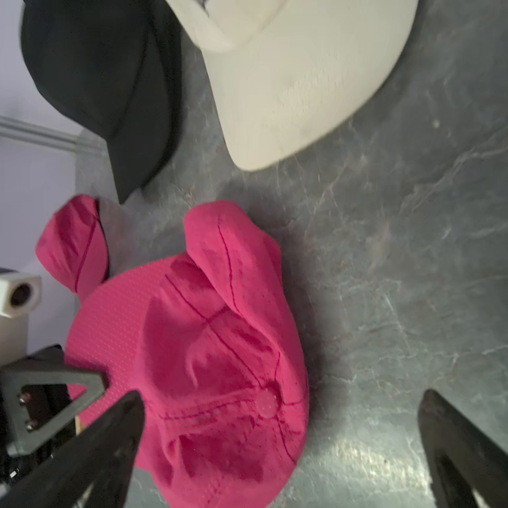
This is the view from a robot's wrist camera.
### If both were the same real size, which would look smaller in the photo: the black cap at pixel [102, 75] or the brim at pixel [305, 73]?
the black cap

### Relative to the black cap at pixel [102, 75], is a rightward gripper move in the camera view a move away from or toward it?
away from

### In a mirrored, selfie-style preview of this shot, which way from the brim is the black cap at pixel [102, 75]: left or right?
right

